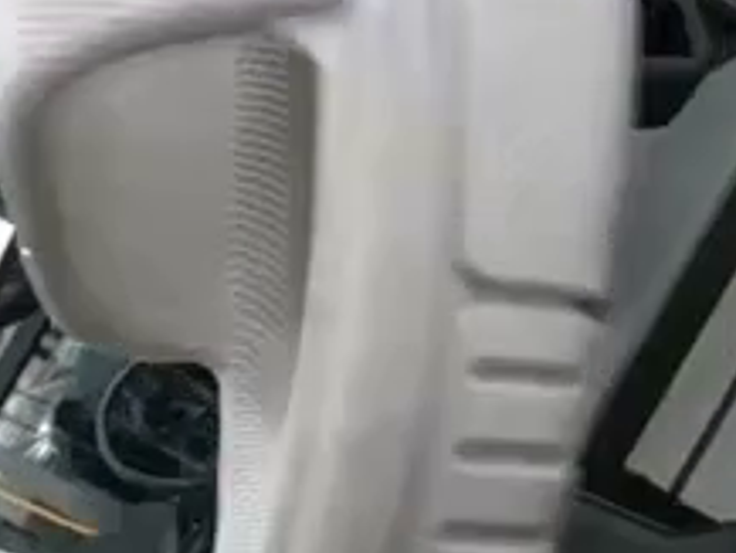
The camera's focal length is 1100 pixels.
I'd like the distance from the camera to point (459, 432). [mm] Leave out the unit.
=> 77
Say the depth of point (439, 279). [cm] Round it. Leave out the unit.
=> 8
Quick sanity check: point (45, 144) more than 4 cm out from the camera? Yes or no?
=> Yes
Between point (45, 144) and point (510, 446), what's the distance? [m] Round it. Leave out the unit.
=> 0.04
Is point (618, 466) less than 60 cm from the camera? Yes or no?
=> No
